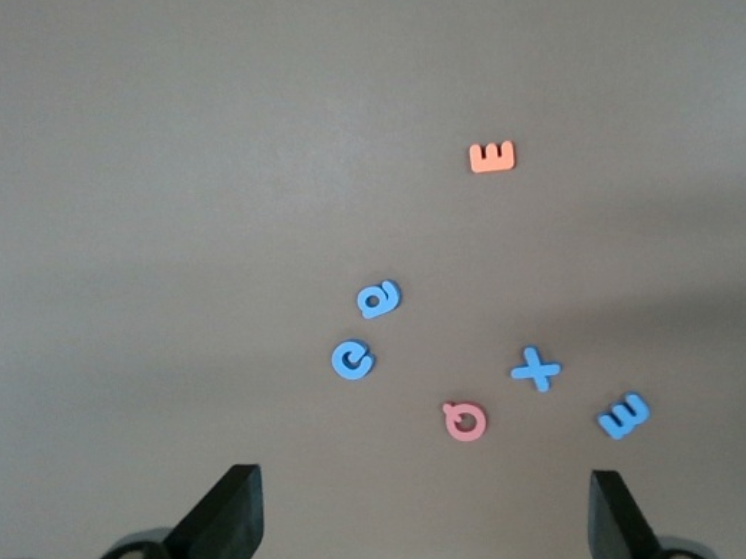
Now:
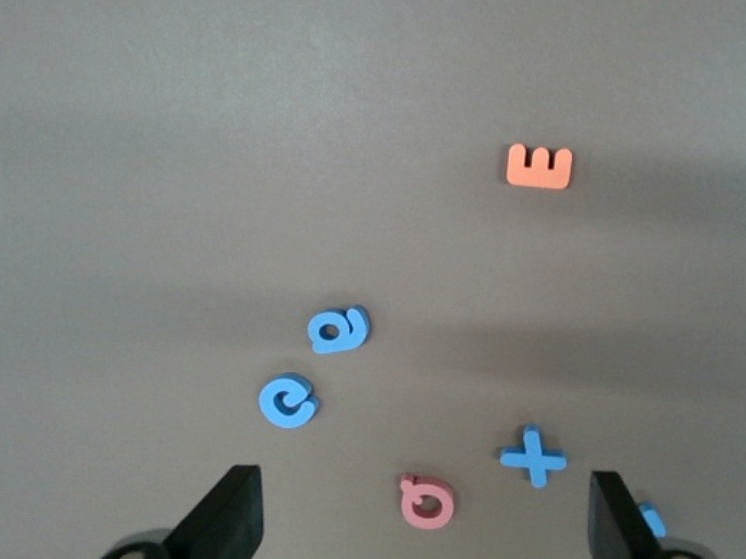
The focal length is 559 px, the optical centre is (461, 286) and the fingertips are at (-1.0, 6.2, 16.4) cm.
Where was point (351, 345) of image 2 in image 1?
[389, 307]
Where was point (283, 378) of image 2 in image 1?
[346, 342]
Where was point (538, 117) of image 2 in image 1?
[486, 122]
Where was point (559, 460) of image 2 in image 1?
[554, 367]
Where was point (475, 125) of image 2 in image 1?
[444, 138]
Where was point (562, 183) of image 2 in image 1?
[510, 164]
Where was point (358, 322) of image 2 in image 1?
[391, 290]
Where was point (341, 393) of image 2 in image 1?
[389, 344]
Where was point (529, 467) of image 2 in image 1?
[533, 377]
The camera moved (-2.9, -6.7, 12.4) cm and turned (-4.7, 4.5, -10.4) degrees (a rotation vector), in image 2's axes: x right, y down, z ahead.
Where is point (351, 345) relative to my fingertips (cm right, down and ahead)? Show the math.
Match in image 1: (389, 307)
Lens distortion: small
With the camera's turn undone = (389, 307) rotated by (4.7, -4.5, 10.4) degrees = (345, 244)
Shift in y = 244 - 345 = -101 px
Pixels from centre = 244 - 286 = -42 px
Depth = (focal length * move down - pixels from centre * move ahead) / shift = (559 * (-6.7) - (-42) * 12.4) / (-101) = (-3745.3 - (-520.8)) / (-101) = -3224.5 / (-101) = 31.9 cm
Right of the camera = (x - centre x) * depth / focal length = (351 - 461) * 31.9 / 559 = -6.3 cm
Down from the camera = (y - centre y) * depth / focal length = (345 - 286) * 31.9 / 559 = 3.4 cm
From the fingertips = (right, down, depth) - fingertips = (-6.3, 3.4, 31.9) - (-1.0, 6.2, 16.4) = (-5.3, -2.8, 15.5) cm
Between the fingers? no
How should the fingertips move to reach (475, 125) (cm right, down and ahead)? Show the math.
Match in image 1: (444, 138)
Lens distortion: small
With the camera's turn undone = (444, 138) rotated by (4.7, -4.5, 10.4) degrees = (431, 83)
Shift in x = 431 - 475 = -44 px
Pixels from centre = 431 - 461 = -30 px
Depth = (focal length * move right - pixels from centre * move ahead) / shift = (559 * (-2.9) - (-30) * 12.4) / (-44) = (-1621.1 - (-372)) / (-44) = -1249.1 / (-44) = 28.4 cm
Right of the camera = (x - centre x) * depth / focal length = (475 - 461) * 28.4 / 559 = 0.7 cm
Down from the camera = (y - centre y) * depth / focal length = (125 - 286) * 28.4 / 559 = -8.2 cm
From the fingertips = (right, down, depth) - fingertips = (0.7, -8.2, 28.4) - (-1.0, 6.2, 16.4) = (1.7, -14.4, 12.0) cm
Between the fingers? no
